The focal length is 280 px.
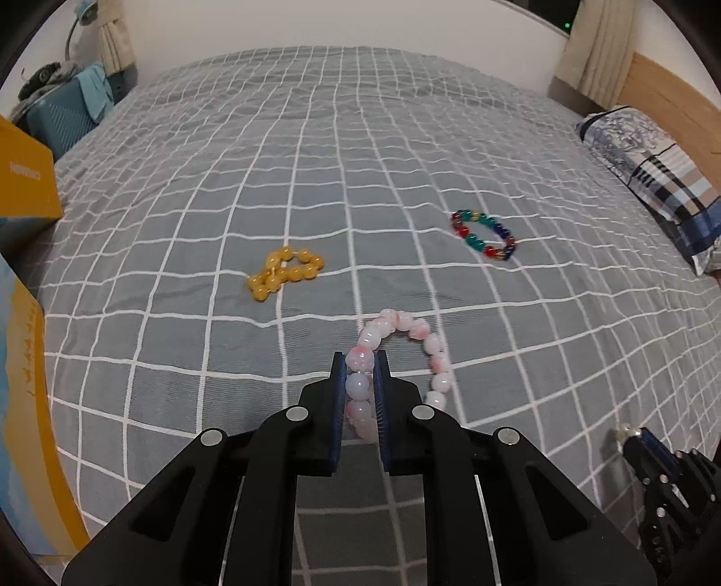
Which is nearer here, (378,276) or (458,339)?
(458,339)

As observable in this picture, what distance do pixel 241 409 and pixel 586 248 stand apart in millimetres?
378

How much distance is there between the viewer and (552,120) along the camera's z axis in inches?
24.30

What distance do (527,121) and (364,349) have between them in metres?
0.870

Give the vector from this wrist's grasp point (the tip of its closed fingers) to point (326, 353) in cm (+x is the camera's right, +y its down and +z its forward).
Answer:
(-1.8, -0.3, 2.2)

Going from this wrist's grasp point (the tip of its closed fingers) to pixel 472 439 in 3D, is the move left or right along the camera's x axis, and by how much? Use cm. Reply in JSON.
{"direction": "right", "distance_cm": 3.3}

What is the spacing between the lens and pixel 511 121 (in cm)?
54.9

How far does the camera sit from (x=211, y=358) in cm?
14.1

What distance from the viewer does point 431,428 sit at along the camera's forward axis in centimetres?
6.7

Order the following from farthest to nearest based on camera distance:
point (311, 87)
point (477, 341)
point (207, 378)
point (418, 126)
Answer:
1. point (311, 87)
2. point (418, 126)
3. point (477, 341)
4. point (207, 378)

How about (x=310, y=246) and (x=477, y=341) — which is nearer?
(x=477, y=341)

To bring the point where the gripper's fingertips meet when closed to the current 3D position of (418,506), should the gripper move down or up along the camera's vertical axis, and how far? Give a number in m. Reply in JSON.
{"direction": "down", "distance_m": 0.071}

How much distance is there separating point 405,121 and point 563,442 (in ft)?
1.657

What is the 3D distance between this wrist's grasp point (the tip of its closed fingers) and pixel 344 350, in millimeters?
25

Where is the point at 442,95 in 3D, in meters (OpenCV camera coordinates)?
(0.227, -0.541, 0.577)

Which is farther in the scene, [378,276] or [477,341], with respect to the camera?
[378,276]

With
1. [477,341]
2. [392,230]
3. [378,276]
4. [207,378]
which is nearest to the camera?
[207,378]

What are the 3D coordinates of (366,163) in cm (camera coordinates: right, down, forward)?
(0.9, -15.1, 29.0)

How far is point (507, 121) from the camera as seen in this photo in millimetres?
543

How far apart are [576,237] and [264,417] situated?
0.364 metres

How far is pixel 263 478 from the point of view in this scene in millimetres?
49

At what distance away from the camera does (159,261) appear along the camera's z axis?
0.174 metres

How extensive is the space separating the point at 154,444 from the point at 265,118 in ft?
1.615

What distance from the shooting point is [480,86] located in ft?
2.009

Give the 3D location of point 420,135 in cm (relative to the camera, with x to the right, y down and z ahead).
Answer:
(9.8, -25.4, 37.8)

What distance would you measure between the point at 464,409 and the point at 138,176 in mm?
447

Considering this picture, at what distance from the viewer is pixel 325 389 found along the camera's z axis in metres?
0.089
